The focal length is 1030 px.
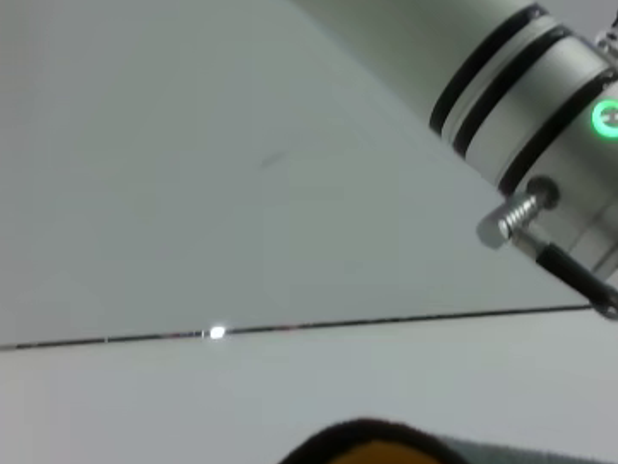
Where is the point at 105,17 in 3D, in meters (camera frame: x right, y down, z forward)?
(-0.136, -0.144, 0.696)

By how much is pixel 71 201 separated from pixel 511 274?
393mm

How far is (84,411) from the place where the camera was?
765mm

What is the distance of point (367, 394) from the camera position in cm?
82.6

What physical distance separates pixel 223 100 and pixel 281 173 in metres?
0.08

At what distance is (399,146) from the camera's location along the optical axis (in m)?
0.82

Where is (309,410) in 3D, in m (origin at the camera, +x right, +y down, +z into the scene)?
(0.000, 0.138, 0.804)

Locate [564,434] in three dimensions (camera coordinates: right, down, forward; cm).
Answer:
(20.1, 15.9, 82.0)

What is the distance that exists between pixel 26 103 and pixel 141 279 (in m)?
0.17

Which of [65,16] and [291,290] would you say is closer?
[65,16]

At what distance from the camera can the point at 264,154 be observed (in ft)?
2.59

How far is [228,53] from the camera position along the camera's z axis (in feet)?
2.42

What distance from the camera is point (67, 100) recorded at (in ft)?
2.35

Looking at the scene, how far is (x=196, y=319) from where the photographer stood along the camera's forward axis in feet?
2.77

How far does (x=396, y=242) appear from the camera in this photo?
2.849 feet

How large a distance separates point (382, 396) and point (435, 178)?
18.2cm

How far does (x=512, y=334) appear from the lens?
90.7cm

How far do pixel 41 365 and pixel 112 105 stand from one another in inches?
8.40

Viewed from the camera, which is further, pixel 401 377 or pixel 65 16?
pixel 401 377

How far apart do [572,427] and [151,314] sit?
1.140 ft
